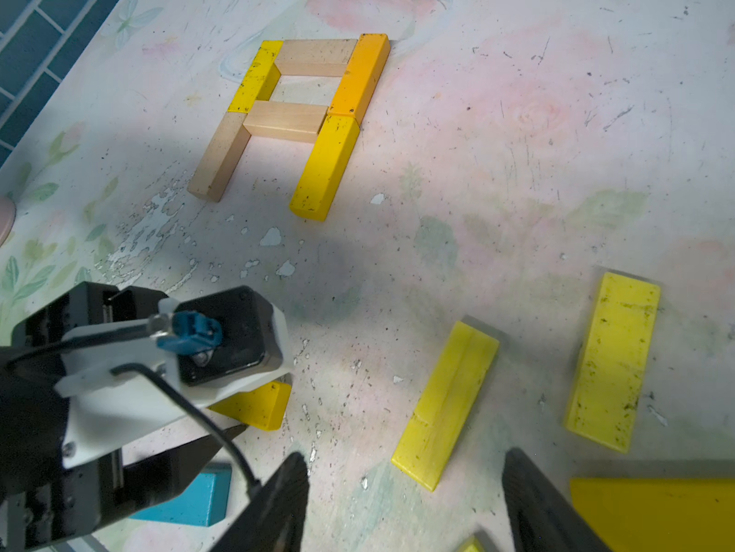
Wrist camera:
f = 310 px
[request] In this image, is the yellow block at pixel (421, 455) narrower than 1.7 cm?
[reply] No.
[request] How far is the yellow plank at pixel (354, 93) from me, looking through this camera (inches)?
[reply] Around 11.3 in.
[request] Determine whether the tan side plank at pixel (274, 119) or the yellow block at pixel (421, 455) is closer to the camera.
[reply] The yellow block is closest.
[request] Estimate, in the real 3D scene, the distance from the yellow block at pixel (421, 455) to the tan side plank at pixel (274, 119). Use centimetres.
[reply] 30.4 cm or so.
